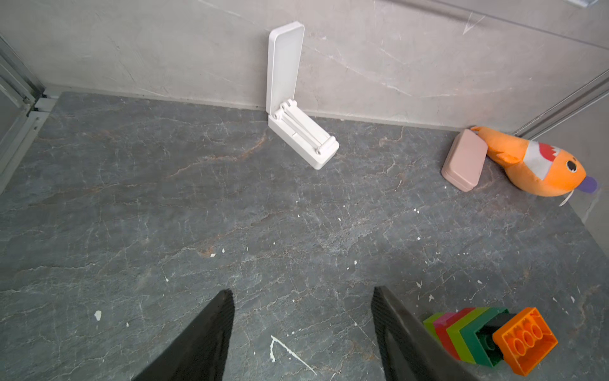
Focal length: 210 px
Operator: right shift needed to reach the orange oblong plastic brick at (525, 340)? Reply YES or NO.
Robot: YES
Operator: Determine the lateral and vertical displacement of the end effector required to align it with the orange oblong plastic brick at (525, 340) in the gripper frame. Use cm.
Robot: Right: 21.9 cm and down: 13.7 cm
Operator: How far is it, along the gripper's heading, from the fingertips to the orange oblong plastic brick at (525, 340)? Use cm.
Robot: Approx. 5.9 cm
